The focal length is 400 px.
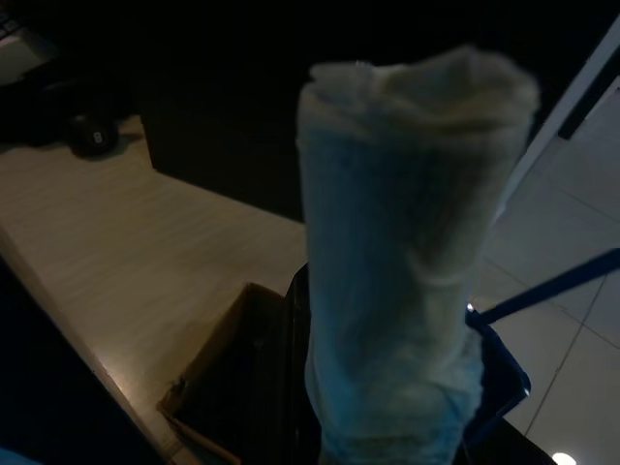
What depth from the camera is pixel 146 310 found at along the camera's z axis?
2.971ft

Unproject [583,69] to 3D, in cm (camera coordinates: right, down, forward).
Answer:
(47.7, -28.6, 68.7)

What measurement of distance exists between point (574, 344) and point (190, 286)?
97.0 centimetres

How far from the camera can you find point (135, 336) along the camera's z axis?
2.840 feet

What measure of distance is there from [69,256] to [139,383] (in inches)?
15.11

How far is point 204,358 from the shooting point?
737mm

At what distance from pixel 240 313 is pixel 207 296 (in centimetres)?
15.1

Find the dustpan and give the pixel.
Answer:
(503, 377)

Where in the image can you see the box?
(222, 387)

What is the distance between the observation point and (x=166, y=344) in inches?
34.02

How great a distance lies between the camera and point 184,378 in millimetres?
671

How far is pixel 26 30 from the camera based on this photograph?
3.533 feet

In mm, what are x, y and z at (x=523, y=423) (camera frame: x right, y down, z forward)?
(462, 417, 856)

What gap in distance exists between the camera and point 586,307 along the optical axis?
106.4cm

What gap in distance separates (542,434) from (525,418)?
42 mm

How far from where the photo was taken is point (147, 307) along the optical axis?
911 mm
